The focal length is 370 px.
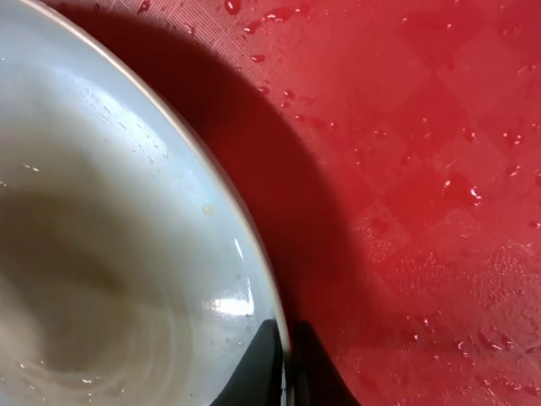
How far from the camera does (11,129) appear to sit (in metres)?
0.10

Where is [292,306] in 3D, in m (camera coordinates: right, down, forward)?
(0.006, 0.028, 0.098)

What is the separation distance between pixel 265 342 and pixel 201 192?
3.8 cm

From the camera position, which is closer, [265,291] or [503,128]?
[503,128]

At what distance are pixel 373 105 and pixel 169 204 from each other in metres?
0.06

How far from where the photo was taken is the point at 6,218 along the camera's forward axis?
11.4 centimetres

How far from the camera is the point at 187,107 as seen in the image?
0.09m

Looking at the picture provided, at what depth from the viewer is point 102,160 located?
96 mm

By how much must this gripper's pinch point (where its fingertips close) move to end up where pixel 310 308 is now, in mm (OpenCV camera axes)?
(7, -7, 1)

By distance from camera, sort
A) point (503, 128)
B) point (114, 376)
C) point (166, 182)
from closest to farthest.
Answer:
1. point (503, 128)
2. point (166, 182)
3. point (114, 376)

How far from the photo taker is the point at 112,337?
11.6 cm

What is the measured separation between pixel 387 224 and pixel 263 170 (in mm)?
32

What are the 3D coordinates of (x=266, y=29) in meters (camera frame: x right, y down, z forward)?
(-0.001, -0.037, 0.079)

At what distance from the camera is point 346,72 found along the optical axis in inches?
3.01

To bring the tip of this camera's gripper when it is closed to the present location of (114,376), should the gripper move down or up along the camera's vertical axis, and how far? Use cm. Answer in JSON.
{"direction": "down", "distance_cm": 2.2}

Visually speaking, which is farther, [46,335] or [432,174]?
[46,335]

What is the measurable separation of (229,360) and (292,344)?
0.02 metres

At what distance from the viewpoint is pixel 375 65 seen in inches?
2.94

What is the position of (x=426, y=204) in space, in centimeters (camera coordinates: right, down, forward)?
(3.5, 0.0, 8.0)

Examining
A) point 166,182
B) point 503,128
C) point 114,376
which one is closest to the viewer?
point 503,128

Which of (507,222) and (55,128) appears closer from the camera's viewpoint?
(507,222)

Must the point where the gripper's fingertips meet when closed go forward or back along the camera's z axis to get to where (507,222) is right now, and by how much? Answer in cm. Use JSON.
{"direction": "back", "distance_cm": 1.9}

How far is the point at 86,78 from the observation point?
8.9cm

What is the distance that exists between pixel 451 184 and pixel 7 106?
0.372ft

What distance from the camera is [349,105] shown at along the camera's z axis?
0.257ft

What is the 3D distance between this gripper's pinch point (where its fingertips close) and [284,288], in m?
0.01

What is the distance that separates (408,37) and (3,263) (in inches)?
5.31
